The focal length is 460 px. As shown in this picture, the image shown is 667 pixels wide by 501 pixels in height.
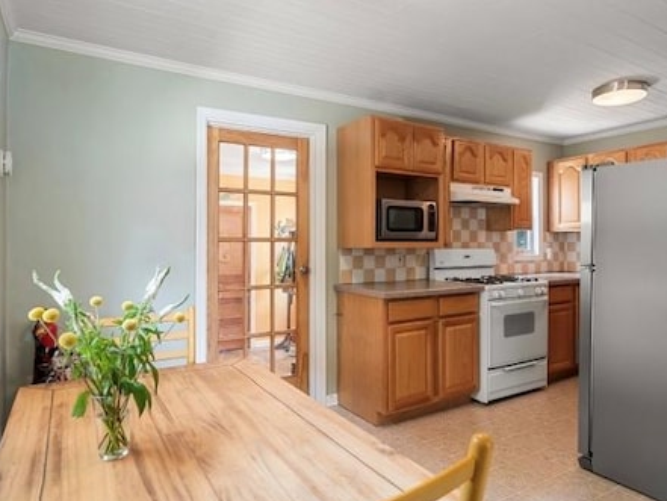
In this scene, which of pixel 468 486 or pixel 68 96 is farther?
pixel 68 96

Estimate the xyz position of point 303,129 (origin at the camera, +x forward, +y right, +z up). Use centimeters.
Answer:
(347, -22, 89)

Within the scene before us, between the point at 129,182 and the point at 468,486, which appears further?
the point at 129,182

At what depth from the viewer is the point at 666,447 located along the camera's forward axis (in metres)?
2.08

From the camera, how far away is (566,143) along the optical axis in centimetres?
512

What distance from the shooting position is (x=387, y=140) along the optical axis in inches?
135

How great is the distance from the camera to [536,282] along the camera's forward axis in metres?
3.81

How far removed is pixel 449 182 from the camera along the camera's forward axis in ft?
12.8

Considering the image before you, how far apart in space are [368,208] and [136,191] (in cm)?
154

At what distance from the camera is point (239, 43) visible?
2.73m

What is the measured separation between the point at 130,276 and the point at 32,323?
56cm

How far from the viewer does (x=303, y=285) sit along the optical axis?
3.49m

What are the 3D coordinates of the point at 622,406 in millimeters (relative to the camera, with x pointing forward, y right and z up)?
(2260, 1483, -800)

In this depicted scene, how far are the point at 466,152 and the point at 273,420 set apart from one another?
10.8ft

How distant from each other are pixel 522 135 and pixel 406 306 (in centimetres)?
274

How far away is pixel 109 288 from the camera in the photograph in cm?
282

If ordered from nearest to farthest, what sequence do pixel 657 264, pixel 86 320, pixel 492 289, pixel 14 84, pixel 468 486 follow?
pixel 468 486, pixel 86 320, pixel 657 264, pixel 14 84, pixel 492 289

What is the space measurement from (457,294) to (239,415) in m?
2.41

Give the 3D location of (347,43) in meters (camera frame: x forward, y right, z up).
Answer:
(2.73, 0.08, 1.20)

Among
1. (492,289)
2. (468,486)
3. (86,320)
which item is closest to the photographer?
(468,486)

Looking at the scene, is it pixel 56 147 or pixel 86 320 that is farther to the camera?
pixel 56 147

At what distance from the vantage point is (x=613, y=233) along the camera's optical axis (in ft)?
7.61

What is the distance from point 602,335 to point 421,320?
47.1 inches
